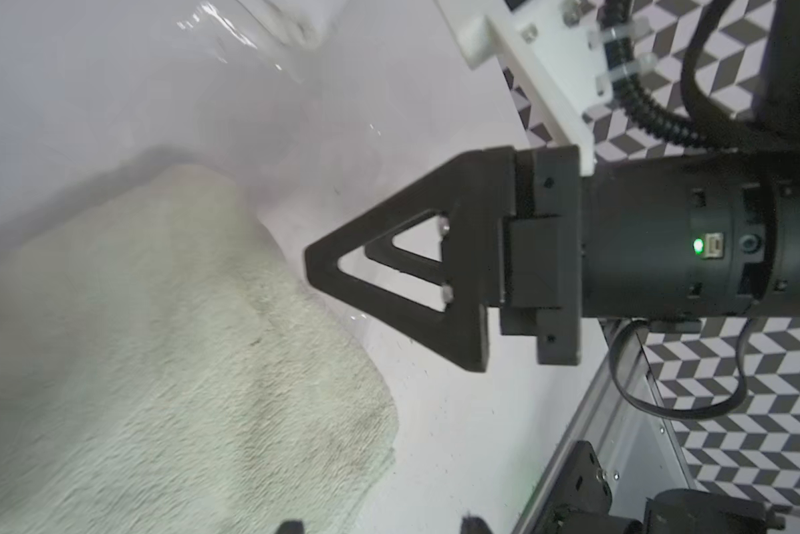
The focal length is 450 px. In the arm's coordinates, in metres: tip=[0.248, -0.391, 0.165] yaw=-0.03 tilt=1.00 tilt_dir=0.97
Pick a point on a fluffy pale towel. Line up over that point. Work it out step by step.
Fluffy pale towel: pixel (29, 466)
Where the gripper would land: (158, 468)
Gap right in the picture ≈ -0.042 m
Gap up in the picture ≈ 0.003 m
Picture right, in the arm's axes = (cos(yaw), sin(yaw)) = (cos(-0.03), sin(-0.03)) = (1.000, -0.030)
Picture up, in the arm's axes = (-sin(yaw), cos(yaw)) = (0.030, 1.000)
Move = gap right × picture right + gap up × picture up = -0.042 × (1.000, -0.030) + 0.003 × (0.030, 1.000) = (-0.042, 0.004) m
Target = tip + move = (0.248, -0.391) + (-0.042, 0.004) = (0.206, -0.387) m
Distance to move = √((-0.042)² + 0.004²) = 0.042 m
Already lined up (within 0.02 m)? 0.042 ≥ 0.02, so no
